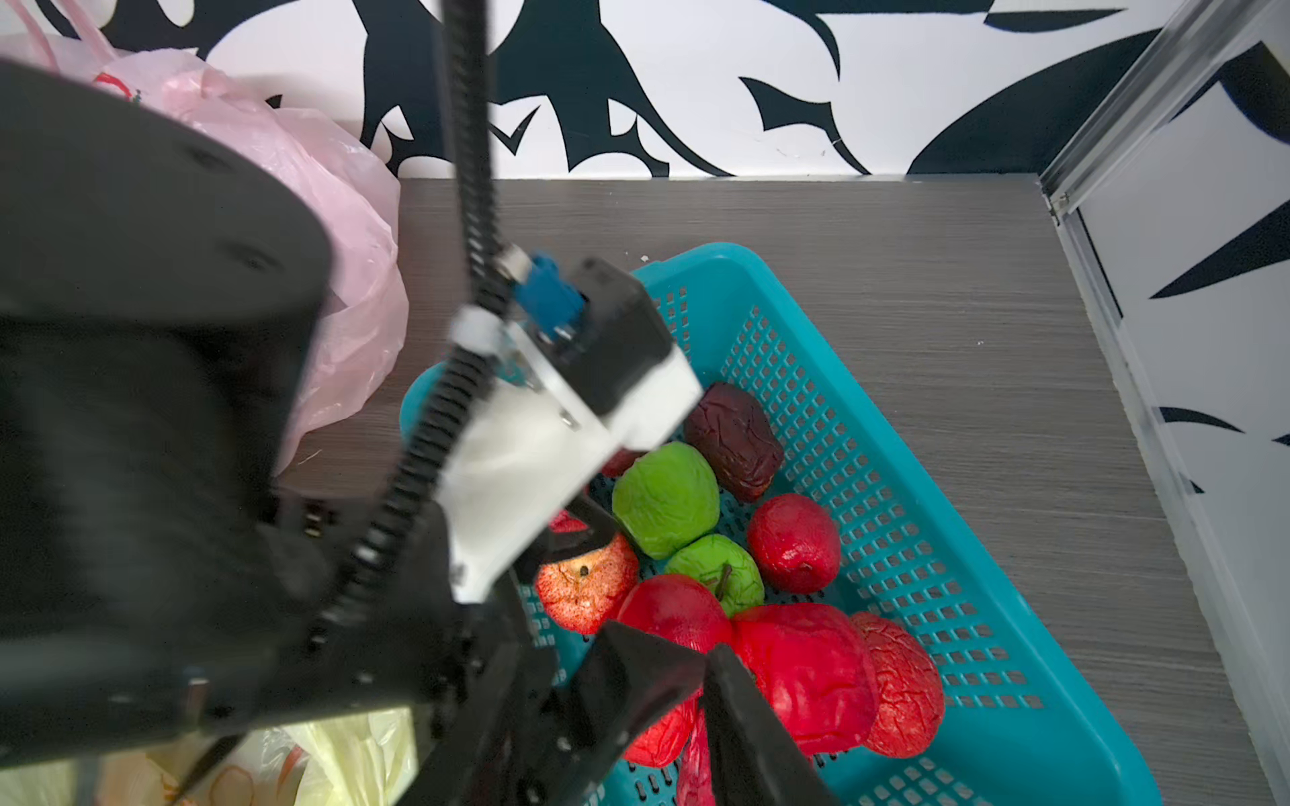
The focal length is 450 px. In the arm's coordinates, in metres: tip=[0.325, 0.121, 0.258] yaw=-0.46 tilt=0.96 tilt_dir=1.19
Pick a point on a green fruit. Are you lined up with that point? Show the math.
Green fruit: pixel (665, 491)
Where the gripper would land if it went straight down: (672, 663)
Error right in the picture ≈ 0.003 m
Error up in the picture ≈ 0.089 m
Picture right, in the arm's axes = (cos(yaw), sin(yaw)) = (cos(-0.46), sin(-0.46)) = (0.896, -0.444)
Picture up, in the arm's axes = (-sin(yaw), cos(yaw)) = (0.444, 0.896)
Move = error right × picture right + error up × picture up = 0.003 × (0.896, -0.444) + 0.089 × (0.444, 0.896) = (0.042, 0.078) m
Goal = tip + move = (0.325, 0.121) + (0.042, 0.078) = (0.367, 0.199) m
Distance to move = √(0.042² + 0.078²) = 0.089 m
Lined up (within 0.02 m)? 0.089 ≥ 0.02, so no
